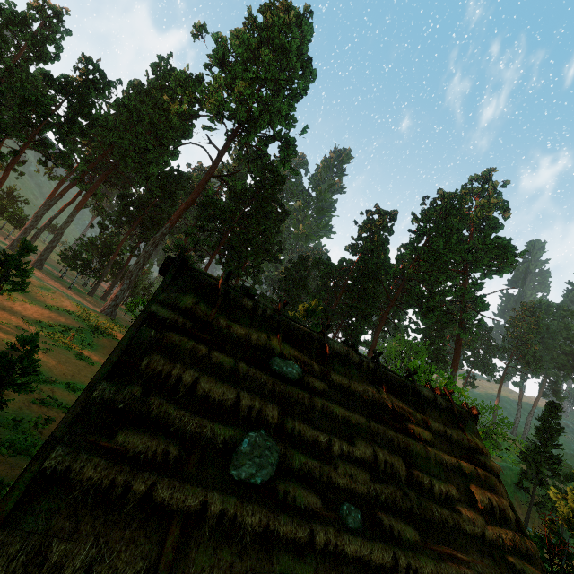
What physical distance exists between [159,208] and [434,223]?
153 feet

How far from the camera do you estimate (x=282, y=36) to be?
40.1 m

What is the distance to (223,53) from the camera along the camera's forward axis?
36094 millimetres

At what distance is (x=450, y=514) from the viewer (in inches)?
282

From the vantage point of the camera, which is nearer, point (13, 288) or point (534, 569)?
point (534, 569)

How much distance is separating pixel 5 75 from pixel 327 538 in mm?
54198

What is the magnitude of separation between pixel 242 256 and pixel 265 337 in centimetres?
3195

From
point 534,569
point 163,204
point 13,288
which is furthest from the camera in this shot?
point 163,204

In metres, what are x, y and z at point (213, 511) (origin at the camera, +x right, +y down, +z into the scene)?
(-1.16, 3.51, 4.48)

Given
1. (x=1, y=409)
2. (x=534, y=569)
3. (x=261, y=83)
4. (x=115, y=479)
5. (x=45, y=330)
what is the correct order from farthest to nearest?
(x=261, y=83) → (x=45, y=330) → (x=1, y=409) → (x=534, y=569) → (x=115, y=479)

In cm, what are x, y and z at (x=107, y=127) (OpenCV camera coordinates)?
(-2453, -2172, 3916)

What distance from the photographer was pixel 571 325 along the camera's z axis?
7062 centimetres

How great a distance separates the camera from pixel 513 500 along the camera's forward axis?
40.1 meters

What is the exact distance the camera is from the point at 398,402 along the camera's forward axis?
30.3ft

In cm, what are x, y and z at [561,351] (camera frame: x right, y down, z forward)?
(6657, 1553, 6950)

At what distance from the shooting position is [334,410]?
7.36 metres

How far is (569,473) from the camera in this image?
114 feet

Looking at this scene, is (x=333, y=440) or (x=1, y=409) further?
(x=1, y=409)

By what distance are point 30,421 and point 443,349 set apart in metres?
60.2

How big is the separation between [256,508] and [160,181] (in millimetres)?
51178

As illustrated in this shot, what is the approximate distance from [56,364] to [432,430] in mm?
21989

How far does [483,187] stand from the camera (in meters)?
57.6

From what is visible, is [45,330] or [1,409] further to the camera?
[45,330]
